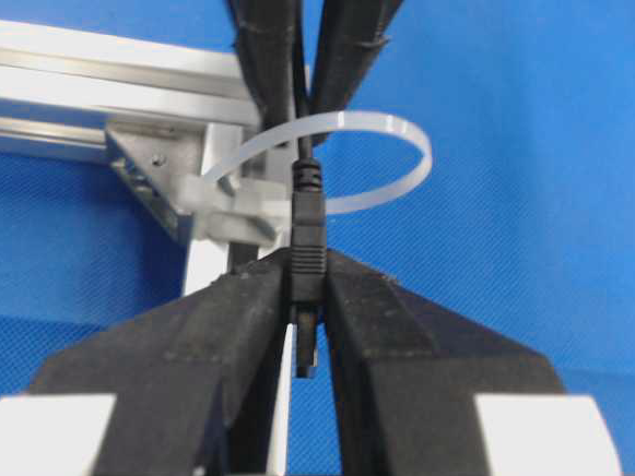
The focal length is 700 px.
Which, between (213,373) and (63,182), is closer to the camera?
(213,373)

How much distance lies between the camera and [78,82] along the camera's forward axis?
20.2 cm

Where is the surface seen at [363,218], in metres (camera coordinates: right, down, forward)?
(0.015, -0.006, 0.233)

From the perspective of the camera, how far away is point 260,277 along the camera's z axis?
123mm

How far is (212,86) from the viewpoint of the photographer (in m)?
0.213

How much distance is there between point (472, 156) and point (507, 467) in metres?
0.205

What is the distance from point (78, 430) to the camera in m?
0.065

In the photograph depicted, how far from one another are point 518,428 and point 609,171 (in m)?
0.225

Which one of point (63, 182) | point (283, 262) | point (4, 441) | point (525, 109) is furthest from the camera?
point (525, 109)

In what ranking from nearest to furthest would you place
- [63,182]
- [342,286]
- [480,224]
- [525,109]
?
[342,286] < [63,182] < [480,224] < [525,109]

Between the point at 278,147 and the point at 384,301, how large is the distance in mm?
106

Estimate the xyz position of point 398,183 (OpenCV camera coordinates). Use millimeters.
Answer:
(21, -14, 178)

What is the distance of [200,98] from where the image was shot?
8.10 inches

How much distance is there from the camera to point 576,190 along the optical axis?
0.848 ft

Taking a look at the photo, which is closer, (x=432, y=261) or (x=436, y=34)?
(x=432, y=261)

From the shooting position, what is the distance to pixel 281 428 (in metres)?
0.170

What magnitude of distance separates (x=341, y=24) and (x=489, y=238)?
11.5cm

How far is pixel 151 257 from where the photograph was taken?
210mm

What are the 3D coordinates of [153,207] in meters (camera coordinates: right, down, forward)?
(-0.050, -0.009, 0.211)

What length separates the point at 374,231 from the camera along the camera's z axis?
0.758 ft

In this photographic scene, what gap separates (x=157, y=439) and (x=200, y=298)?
1.63 inches

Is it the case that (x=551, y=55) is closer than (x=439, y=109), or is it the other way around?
(x=439, y=109)

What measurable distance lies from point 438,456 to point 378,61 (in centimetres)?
22.6
